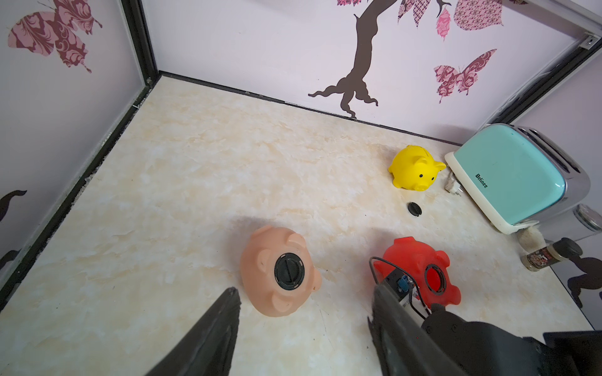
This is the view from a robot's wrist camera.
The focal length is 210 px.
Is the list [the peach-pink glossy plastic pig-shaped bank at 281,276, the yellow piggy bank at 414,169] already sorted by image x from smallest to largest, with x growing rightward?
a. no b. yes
b
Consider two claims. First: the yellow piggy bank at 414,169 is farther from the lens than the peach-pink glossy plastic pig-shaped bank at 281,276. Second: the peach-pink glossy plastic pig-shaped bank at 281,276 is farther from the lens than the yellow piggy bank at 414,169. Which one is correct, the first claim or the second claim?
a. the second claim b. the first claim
b
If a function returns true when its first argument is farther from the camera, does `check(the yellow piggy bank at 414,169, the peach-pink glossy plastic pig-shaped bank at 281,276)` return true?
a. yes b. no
a
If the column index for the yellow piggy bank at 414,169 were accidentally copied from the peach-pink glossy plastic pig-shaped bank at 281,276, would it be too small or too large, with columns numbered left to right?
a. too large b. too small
b
